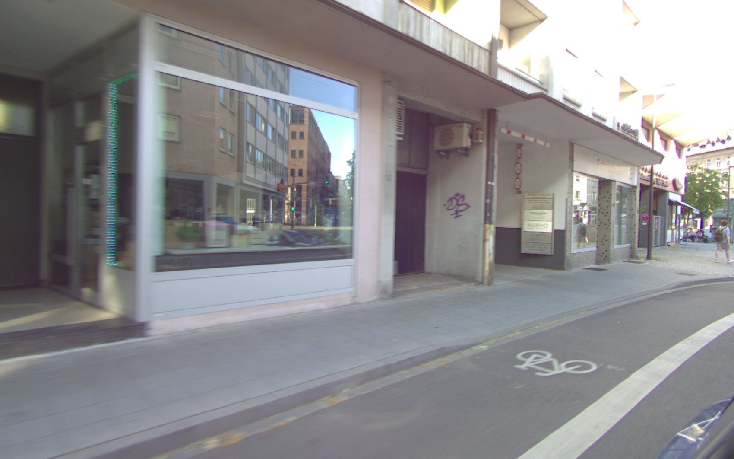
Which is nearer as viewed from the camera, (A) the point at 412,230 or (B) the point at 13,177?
(B) the point at 13,177

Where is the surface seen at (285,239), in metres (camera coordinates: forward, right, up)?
(6.21, -1.19, -0.13)

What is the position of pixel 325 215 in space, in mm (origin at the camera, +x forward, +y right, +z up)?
(6939, -672, 222)

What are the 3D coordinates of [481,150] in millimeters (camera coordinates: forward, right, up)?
(9610, 2520, 1695)

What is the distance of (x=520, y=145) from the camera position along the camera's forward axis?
13.7 m

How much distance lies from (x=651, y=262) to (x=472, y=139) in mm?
11177

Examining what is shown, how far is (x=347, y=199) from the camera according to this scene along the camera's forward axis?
7.01m

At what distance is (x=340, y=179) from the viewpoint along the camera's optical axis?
731 cm

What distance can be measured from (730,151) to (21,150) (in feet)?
341

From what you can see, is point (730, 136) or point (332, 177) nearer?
point (332, 177)

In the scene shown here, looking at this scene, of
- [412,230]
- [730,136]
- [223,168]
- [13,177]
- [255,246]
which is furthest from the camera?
[730,136]

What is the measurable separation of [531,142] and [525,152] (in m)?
0.35

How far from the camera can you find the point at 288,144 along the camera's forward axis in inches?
359

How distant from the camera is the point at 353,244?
269 inches

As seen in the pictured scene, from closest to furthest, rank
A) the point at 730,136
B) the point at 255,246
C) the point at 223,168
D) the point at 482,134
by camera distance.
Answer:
the point at 255,246 → the point at 223,168 → the point at 482,134 → the point at 730,136

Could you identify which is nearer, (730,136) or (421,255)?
(421,255)

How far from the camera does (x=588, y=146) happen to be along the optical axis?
1387 centimetres

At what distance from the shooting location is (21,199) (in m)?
6.43

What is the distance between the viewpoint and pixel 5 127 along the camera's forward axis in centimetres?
625

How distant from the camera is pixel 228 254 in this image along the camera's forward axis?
5.34 meters

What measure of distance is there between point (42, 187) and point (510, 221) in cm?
1257

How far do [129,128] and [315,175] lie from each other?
4467mm

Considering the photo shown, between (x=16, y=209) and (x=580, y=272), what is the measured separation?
42.9ft
